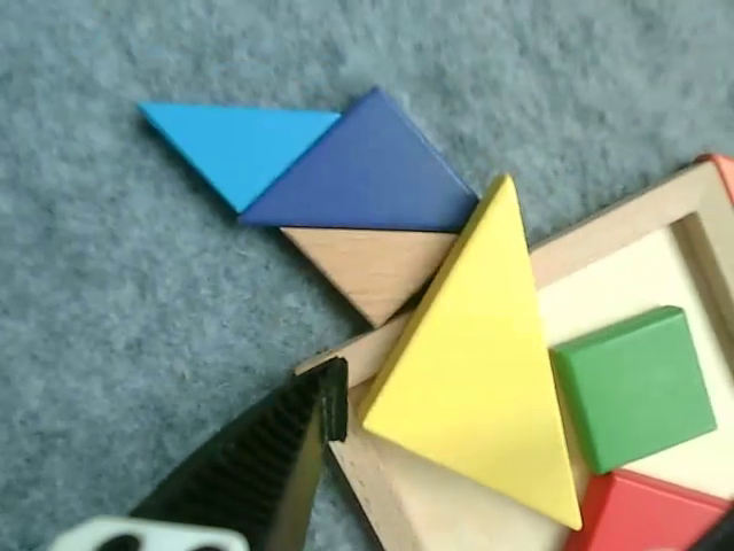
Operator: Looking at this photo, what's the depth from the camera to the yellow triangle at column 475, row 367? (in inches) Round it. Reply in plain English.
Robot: Estimated at 5 in.
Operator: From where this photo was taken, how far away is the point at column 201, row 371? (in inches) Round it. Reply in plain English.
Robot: 5 in from the camera.
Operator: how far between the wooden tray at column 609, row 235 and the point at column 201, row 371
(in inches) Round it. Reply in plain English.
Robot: Roughly 4 in in a straight line.
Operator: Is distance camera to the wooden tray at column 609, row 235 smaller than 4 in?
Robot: No.
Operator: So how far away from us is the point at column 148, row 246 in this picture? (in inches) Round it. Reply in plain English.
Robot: Looks like 5 in.
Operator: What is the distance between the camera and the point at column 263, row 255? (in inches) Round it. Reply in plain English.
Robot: 5 in or so.
